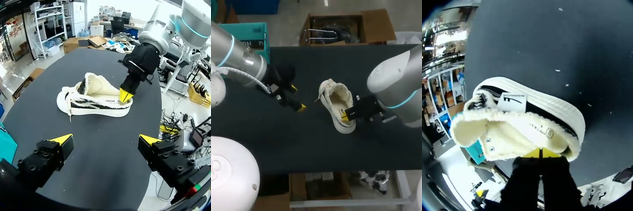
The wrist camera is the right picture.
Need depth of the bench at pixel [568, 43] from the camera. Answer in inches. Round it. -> about 3 in
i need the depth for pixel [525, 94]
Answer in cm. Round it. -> about 13 cm
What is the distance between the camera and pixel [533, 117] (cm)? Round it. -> about 9 cm
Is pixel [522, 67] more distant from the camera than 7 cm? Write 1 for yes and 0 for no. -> 1
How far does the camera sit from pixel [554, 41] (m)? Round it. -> about 0.10 m
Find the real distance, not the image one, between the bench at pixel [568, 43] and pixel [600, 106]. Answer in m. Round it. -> about 0.09 m
